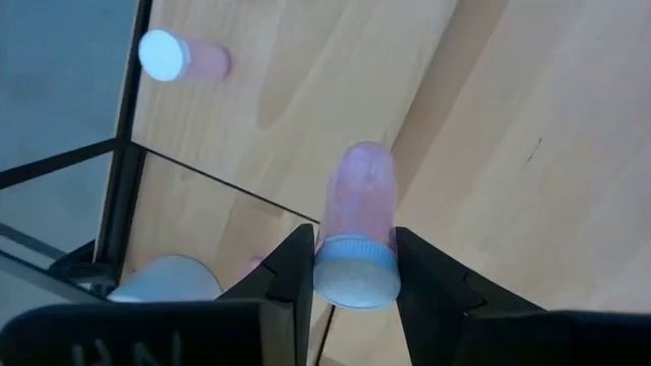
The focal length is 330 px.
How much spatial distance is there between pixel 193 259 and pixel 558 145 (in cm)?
35.7

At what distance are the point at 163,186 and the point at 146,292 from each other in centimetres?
10.2

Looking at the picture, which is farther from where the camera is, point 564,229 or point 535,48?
point 564,229

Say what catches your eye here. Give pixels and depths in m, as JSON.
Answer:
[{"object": "little bottle", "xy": [355, 236], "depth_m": 0.091}]

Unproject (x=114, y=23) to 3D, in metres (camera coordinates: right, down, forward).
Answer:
(-0.795, -0.602, 1.206)

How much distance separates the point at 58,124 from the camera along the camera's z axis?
4.552 feet

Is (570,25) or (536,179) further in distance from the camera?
(536,179)

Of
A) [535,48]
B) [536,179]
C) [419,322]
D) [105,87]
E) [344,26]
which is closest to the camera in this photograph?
[419,322]

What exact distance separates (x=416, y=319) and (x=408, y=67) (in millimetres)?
178

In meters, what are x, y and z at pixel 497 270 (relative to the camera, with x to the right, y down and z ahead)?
(0.153, 0.077, 0.295)

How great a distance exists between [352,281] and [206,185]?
26.5 cm

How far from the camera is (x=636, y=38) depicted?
22.4cm

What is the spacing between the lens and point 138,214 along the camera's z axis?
0.347 m

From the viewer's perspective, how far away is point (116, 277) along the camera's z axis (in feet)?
1.199

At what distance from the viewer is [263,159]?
0.254 metres

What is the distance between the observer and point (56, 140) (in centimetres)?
141.5

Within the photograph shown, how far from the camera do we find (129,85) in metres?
0.271

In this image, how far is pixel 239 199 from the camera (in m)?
0.320
